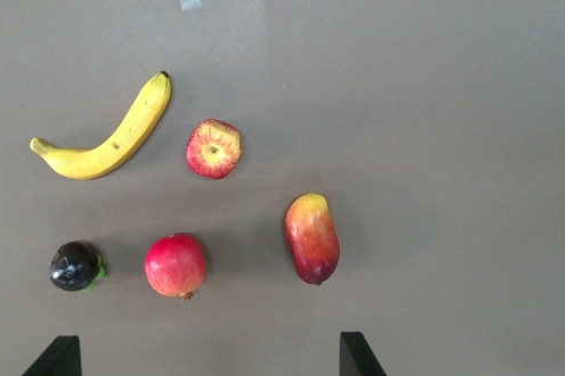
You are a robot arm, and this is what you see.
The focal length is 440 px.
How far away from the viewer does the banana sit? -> Estimated at 541 mm.
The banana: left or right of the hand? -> Should be left.
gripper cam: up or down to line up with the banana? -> Up, as the camera sees it.
